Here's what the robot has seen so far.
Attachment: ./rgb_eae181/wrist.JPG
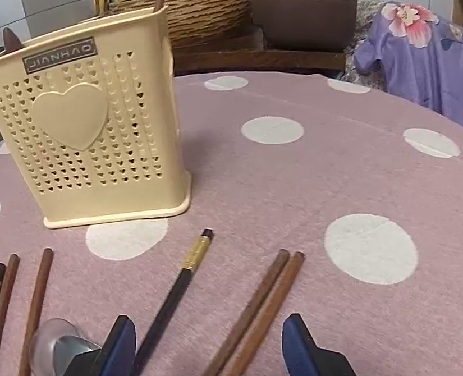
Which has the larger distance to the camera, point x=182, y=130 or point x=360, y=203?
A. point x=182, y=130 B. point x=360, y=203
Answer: A
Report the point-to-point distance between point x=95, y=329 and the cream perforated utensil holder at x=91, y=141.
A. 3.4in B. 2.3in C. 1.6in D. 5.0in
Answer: D
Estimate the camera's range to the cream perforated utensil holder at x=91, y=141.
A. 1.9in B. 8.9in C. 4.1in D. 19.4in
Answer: B
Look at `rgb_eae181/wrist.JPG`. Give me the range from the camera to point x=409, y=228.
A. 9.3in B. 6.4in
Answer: A
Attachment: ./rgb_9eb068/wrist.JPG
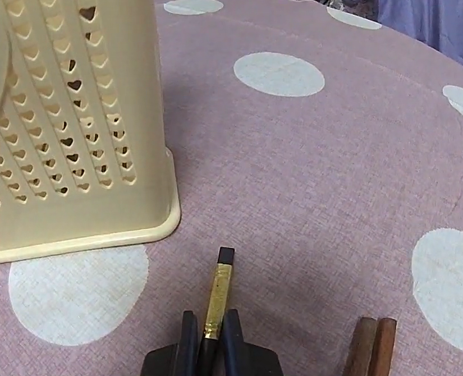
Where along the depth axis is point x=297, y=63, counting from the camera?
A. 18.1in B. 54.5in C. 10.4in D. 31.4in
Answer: C
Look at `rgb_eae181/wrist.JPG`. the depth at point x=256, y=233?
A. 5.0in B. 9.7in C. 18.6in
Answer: B
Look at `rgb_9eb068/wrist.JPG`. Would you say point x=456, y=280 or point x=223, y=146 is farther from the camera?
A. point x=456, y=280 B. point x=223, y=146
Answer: B
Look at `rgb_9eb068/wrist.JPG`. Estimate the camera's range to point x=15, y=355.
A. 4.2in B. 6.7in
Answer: A
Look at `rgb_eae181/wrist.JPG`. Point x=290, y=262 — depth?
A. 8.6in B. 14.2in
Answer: A
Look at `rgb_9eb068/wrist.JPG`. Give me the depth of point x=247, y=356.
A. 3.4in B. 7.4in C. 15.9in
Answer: A
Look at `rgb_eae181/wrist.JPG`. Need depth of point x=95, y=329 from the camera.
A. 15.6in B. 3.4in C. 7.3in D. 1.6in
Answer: C
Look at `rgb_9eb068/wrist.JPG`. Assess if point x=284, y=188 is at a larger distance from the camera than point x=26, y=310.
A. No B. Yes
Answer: B
